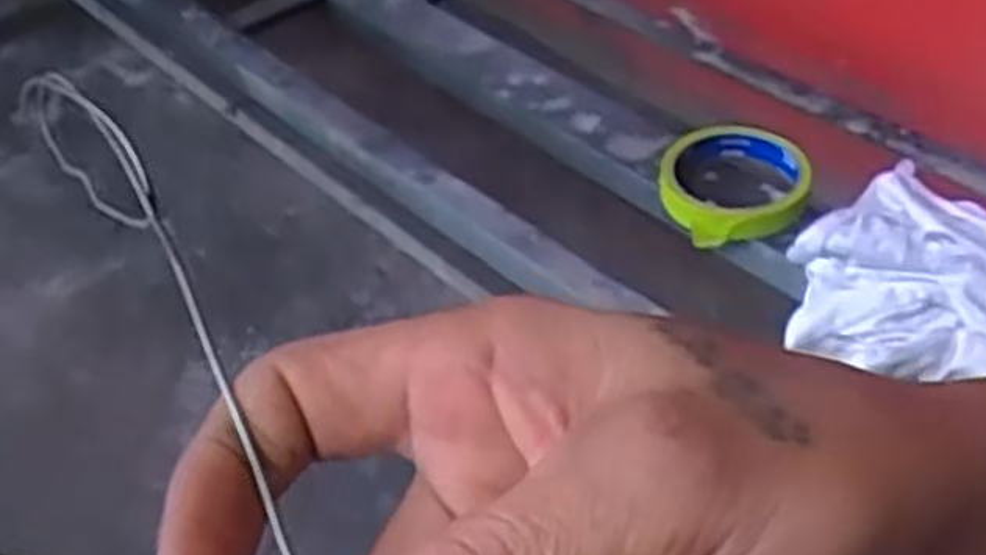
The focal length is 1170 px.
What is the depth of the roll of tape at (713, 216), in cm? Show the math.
Edges: (657, 186), (812, 186)
Real span ≈ 9.5 cm
Apparent span = 812 − 657 = 155 px
Distance from the camera = focal length × real span / apparent span = 1170 × 9.5 / 155 = 71.7 cm
